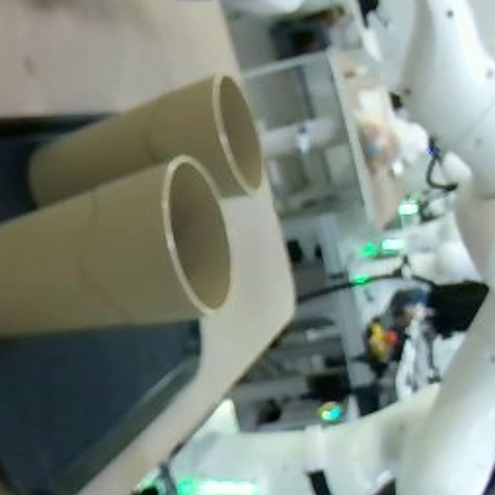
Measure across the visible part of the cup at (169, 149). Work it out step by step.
Physical size ≈ 16.8 cm
Opposite edges: (29, 184), (254, 128)
Size in the image = sqrt((254 - 29)^2 + (184 - 128)^2) = 232 px
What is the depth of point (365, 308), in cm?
220.8
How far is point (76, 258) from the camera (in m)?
0.363
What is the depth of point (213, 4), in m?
1.004
